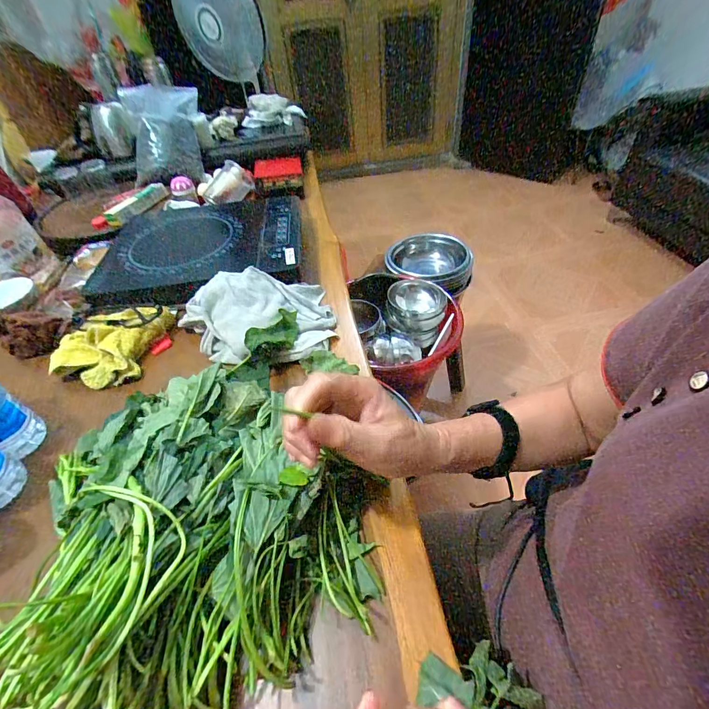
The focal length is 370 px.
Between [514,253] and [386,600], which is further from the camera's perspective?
[514,253]

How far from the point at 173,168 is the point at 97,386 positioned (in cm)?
63.5

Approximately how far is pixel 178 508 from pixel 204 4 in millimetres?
1987

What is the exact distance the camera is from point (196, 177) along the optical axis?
37.22 inches

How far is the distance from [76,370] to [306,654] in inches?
18.74

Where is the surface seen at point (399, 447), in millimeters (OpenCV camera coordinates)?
(32, 66, 264)

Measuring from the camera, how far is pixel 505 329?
1596mm

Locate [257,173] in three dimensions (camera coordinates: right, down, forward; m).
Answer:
(-0.276, -0.516, 1.064)

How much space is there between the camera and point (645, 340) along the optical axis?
279 millimetres

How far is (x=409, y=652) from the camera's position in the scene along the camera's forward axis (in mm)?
293

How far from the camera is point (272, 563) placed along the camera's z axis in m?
0.292

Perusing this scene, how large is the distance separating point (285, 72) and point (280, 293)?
2.387 metres

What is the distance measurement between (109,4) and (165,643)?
8.014 ft

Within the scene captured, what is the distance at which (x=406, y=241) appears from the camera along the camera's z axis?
1.068 metres

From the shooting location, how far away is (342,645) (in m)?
0.301

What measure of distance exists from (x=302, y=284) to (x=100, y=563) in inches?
17.29

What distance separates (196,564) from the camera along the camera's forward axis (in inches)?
11.15

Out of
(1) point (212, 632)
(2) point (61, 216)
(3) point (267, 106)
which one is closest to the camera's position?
(1) point (212, 632)

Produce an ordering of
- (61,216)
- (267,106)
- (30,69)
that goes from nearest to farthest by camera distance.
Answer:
(61,216), (267,106), (30,69)

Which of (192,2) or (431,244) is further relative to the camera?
(192,2)

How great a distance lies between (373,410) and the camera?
271 mm

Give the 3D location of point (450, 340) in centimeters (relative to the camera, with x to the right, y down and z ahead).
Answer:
(18.4, -2.7, 71.9)

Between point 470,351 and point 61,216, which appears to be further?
point 470,351
